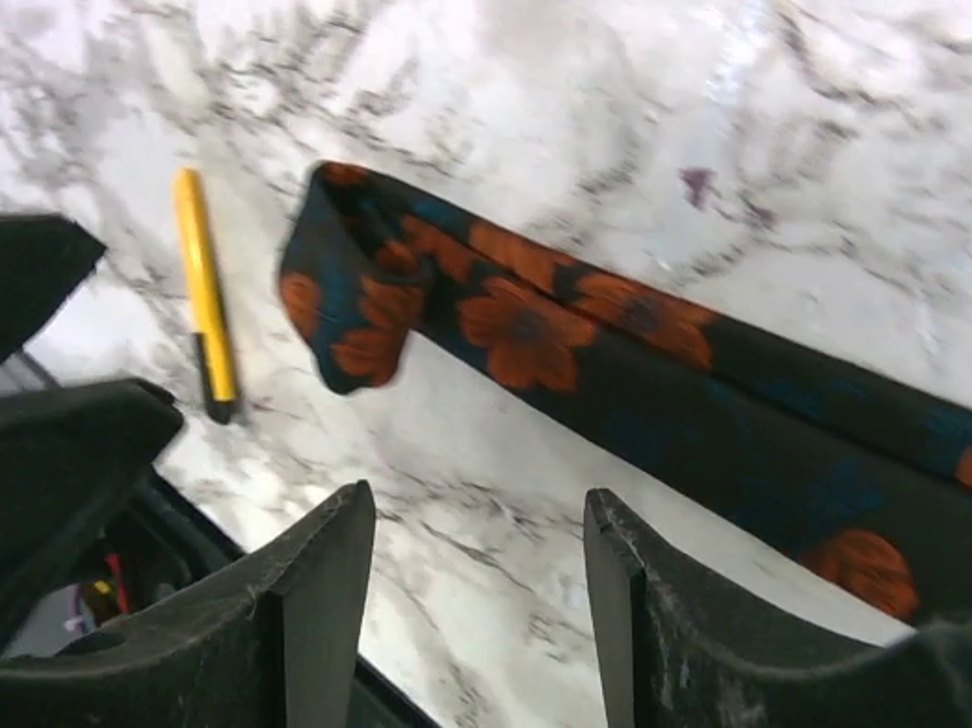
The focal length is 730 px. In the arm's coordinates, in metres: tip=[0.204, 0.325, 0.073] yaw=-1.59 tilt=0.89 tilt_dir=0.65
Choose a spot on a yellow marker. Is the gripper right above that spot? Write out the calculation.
Yellow marker: at (214, 353)
Going straight down, the gripper lands at: (601, 452)
Gap right in the picture ~ -0.180 m
Gap up in the picture ~ 0.013 m
Picture right, in the arm's axes = (cos(yaw), sin(yaw)) = (cos(-1.59), sin(-1.59)) = (-0.019, -1.000)
Picture up, in the arm's axes = (-sin(yaw), cos(yaw)) = (1.000, -0.019)
Move = gap right * picture right + gap up * picture up = -0.180 * (-0.019, -1.000) + 0.013 * (1.000, -0.019) = (0.016, 0.180) m
Target = tip + move = (0.204, 0.325) + (0.016, 0.180) = (0.220, 0.505) m
Length of the move = sqrt(0.016**2 + 0.180**2) = 0.181 m
Lined up (within 0.02 m)? 0.181 >= 0.02, so no
